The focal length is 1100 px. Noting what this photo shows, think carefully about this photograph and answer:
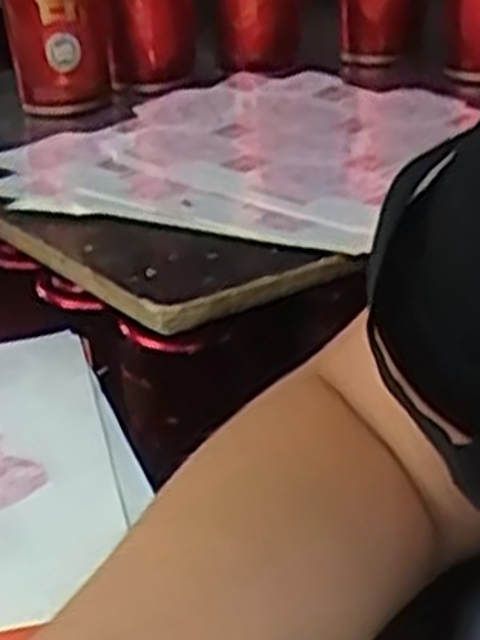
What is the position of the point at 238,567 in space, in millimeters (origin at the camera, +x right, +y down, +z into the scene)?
(0, 71, 309)

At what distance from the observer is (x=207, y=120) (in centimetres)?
84.9

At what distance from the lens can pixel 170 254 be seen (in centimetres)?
63.0

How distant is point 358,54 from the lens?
993 millimetres

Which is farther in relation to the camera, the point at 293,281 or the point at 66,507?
the point at 293,281

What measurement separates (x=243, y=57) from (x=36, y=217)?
1.125ft

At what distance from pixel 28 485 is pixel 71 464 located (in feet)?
0.078

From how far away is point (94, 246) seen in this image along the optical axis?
0.641 m

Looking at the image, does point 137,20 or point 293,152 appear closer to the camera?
point 293,152

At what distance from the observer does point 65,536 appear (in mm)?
461

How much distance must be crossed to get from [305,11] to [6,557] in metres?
0.647

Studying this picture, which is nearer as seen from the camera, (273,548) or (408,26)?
(273,548)

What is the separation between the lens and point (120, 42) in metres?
0.907

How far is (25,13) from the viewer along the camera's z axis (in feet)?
2.742

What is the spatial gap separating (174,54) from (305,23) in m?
0.114

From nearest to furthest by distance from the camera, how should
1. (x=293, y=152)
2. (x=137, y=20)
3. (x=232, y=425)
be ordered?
(x=232, y=425), (x=293, y=152), (x=137, y=20)

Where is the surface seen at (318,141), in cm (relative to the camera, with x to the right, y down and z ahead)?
(5.2, -12.0, 77.6)

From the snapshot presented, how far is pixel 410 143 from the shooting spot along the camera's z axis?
771mm

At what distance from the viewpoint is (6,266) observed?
2.553ft

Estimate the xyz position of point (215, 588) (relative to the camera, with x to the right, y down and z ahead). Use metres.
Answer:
(-0.007, 0.074, 0.299)

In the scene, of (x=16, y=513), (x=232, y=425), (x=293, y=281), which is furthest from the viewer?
(x=293, y=281)

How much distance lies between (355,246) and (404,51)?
1.361 ft
